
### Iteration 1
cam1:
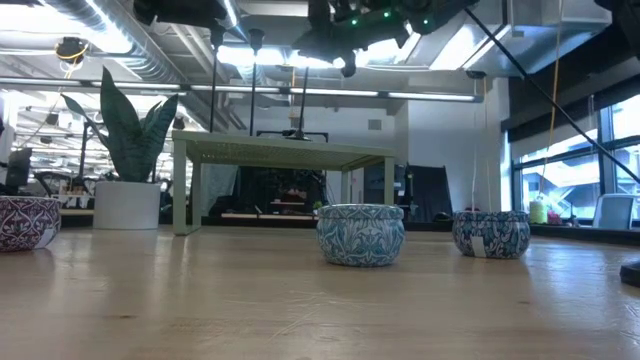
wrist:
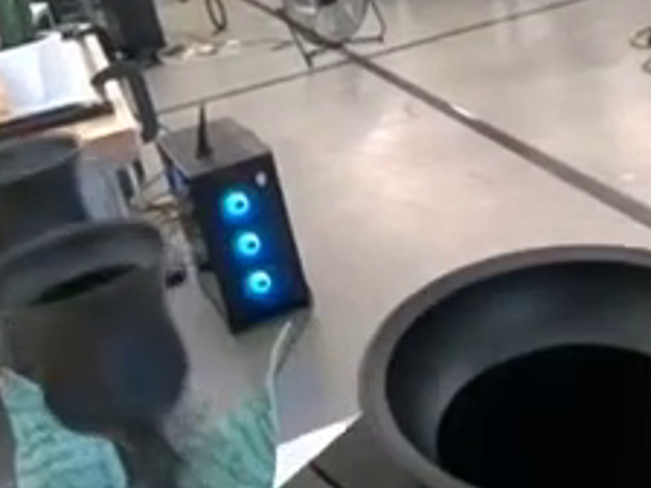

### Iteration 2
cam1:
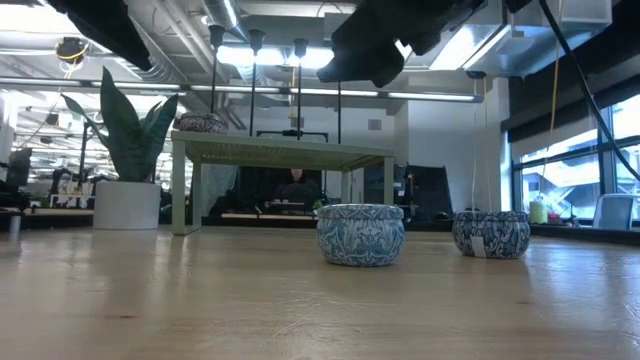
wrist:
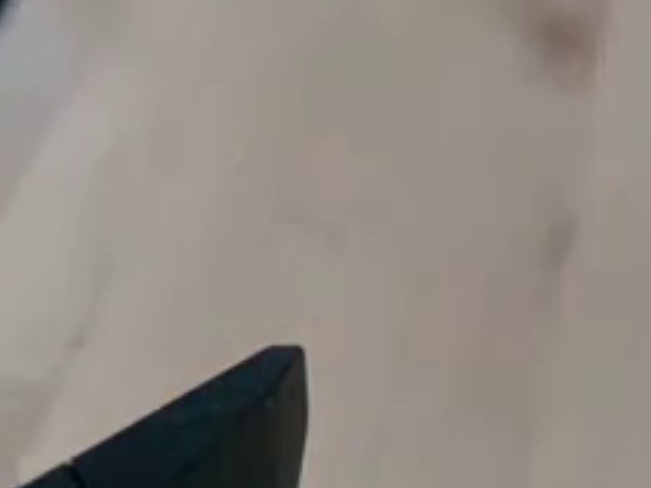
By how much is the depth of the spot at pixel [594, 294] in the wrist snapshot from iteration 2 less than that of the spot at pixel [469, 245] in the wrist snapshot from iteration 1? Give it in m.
2.61 m

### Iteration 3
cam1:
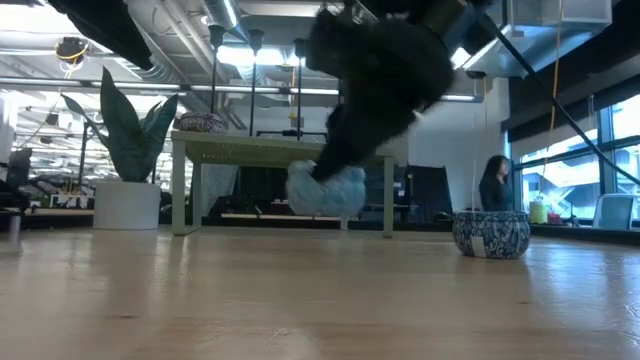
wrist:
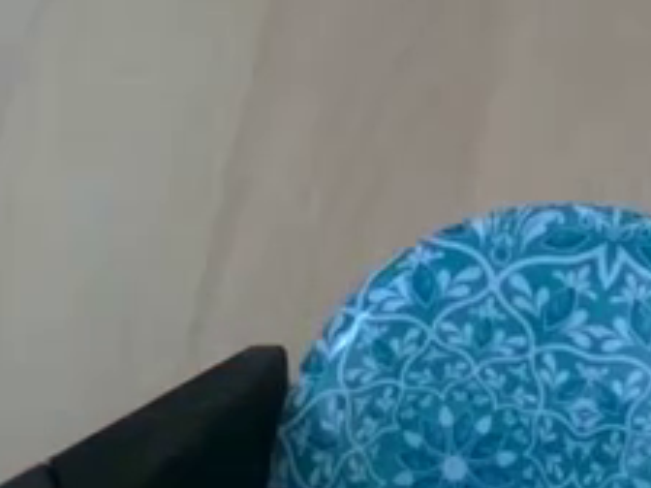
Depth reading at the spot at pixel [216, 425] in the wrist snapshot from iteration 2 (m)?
0.09 m
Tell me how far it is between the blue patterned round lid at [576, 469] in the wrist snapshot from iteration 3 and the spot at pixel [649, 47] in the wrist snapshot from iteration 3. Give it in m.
0.11 m
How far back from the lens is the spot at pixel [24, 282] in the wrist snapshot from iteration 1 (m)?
0.16 m
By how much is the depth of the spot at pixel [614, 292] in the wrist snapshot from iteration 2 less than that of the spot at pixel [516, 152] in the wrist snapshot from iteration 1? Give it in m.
3.21 m
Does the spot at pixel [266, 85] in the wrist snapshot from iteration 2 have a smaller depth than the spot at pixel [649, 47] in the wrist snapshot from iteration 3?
no
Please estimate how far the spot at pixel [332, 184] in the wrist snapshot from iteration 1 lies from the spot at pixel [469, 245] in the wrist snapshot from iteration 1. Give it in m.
0.83 m
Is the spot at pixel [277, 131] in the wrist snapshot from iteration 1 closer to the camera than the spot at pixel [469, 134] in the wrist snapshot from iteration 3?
no
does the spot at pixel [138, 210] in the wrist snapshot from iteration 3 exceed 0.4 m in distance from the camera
no
